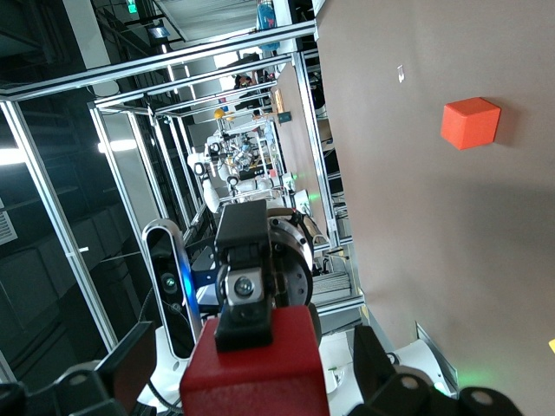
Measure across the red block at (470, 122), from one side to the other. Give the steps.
Real span ≈ 6.4 cm
Edge pixels: (466, 100), (476, 146)
Span in the image = √((476 - 466)² + (146 - 100)²) = 47 px
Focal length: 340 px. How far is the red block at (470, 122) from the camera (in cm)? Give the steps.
Depth = focal length × real span / span in the image = 340 × 6.4 / 47 = 46.3 cm
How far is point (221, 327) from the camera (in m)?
0.141
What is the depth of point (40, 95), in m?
1.283
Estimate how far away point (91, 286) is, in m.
1.397
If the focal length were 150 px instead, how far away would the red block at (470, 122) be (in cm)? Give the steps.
Depth = focal length × real span / span in the image = 150 × 6.4 / 47 = 20.4 cm
